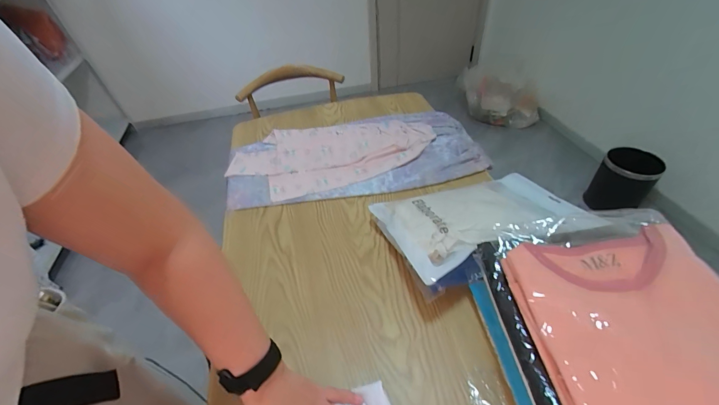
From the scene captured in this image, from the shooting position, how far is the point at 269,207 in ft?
2.306

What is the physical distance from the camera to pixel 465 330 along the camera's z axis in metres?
0.484

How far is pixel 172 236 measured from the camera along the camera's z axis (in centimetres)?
30.4

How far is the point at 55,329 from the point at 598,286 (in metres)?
0.590

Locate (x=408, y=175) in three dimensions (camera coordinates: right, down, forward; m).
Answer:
(0.113, -0.062, 0.743)

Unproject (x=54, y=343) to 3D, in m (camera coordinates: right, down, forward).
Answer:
(-0.307, 0.142, 0.324)

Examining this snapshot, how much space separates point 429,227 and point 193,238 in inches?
13.64

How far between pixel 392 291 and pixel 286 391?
0.728 feet

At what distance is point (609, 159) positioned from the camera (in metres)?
1.592

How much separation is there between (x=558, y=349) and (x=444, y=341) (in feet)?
0.579

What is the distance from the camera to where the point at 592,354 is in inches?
12.52

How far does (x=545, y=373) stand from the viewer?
0.323 metres

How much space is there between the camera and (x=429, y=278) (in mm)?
452

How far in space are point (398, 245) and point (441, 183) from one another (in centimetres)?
25.0

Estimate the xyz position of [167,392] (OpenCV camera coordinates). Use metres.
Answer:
(-0.302, 0.299, 0.505)

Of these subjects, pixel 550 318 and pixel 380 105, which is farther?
pixel 380 105

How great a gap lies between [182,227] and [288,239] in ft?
1.076

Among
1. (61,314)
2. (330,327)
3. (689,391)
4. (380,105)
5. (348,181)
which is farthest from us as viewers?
(380,105)

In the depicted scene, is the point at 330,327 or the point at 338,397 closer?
the point at 338,397

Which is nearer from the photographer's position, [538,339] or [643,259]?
[538,339]

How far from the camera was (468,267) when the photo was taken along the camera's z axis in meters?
0.522

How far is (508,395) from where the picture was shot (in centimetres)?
41.5

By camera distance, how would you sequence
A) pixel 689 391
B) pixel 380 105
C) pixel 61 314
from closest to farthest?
pixel 689 391 < pixel 61 314 < pixel 380 105
